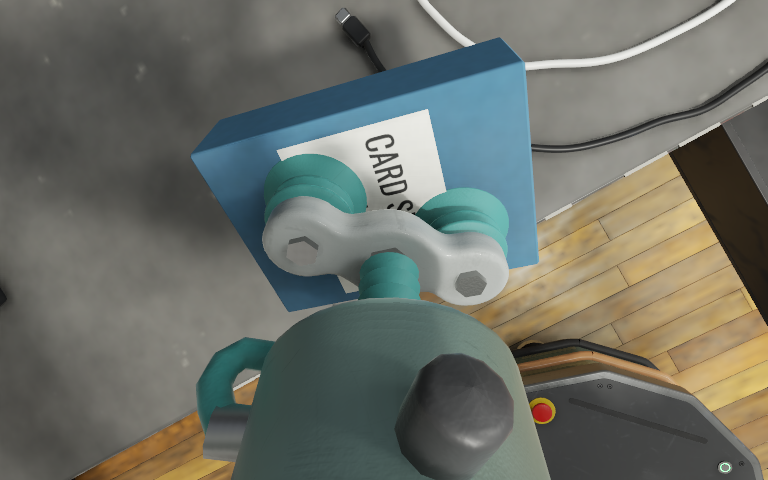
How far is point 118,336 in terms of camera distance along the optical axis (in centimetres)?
26.6

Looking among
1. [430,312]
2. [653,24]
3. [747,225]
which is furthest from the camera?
[747,225]

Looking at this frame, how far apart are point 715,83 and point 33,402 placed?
1.495 ft

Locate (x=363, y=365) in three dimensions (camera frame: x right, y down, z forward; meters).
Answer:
(-0.003, 0.018, 0.058)

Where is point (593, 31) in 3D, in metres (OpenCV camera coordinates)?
(0.109, -0.108, 0.212)

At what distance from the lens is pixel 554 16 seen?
214mm

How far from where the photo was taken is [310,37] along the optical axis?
23.3cm

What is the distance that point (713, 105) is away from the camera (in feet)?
0.670

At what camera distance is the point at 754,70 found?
8.03 inches

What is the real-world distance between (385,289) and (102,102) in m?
0.254

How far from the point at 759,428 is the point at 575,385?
569mm

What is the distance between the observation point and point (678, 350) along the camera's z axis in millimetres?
917

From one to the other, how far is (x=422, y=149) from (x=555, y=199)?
0.434 feet

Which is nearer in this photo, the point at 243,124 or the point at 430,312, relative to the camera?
the point at 430,312

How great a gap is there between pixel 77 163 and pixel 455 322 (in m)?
0.289

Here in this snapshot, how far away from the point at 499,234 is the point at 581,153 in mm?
129

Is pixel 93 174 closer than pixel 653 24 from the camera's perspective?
No

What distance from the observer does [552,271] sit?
3.083ft

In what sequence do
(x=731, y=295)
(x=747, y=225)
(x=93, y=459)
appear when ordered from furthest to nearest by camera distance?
(x=731, y=295) > (x=747, y=225) > (x=93, y=459)

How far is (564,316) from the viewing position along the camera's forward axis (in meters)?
0.944

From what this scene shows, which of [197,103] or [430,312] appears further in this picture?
[197,103]

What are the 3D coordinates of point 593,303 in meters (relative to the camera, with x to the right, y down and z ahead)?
(0.479, 0.145, 0.933)

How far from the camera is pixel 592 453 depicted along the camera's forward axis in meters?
0.711
